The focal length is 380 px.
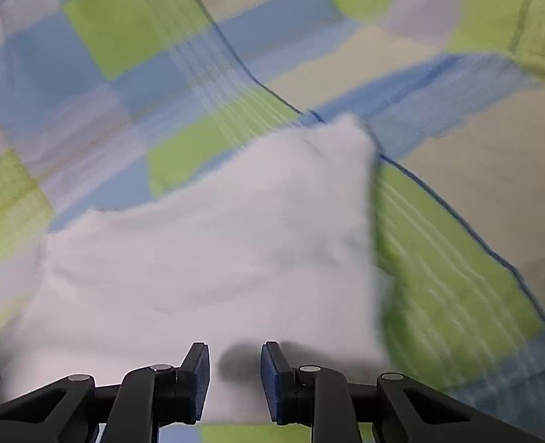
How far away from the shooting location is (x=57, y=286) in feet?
1.074

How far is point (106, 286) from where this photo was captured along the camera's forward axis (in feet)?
0.938

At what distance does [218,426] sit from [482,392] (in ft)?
0.404

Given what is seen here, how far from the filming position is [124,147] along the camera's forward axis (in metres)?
0.526

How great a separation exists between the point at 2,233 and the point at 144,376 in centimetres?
58.6

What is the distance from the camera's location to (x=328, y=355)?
0.162 metres

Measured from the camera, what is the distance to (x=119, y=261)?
30.8 cm

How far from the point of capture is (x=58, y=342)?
25.1cm

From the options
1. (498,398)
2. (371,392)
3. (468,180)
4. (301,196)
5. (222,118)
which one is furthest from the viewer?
(222,118)

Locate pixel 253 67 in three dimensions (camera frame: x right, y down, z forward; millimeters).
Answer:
(-24, -232, 534)

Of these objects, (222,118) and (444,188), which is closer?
(444,188)

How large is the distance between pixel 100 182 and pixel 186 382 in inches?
18.93

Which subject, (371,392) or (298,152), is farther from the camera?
(298,152)

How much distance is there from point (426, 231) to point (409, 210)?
0.065 feet

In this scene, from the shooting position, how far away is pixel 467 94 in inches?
10.75

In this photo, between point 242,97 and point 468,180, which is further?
point 242,97

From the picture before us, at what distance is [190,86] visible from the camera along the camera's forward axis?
53.7cm

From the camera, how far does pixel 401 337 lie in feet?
0.549

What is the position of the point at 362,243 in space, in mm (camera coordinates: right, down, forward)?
(50, 11, 204)

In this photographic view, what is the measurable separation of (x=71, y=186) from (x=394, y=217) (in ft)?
1.596

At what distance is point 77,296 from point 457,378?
0.973 feet

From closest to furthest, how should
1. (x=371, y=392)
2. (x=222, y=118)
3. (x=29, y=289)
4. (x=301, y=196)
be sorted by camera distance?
(x=371, y=392)
(x=301, y=196)
(x=29, y=289)
(x=222, y=118)

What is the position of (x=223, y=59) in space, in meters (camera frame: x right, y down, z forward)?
(-0.069, -0.249, 0.537)
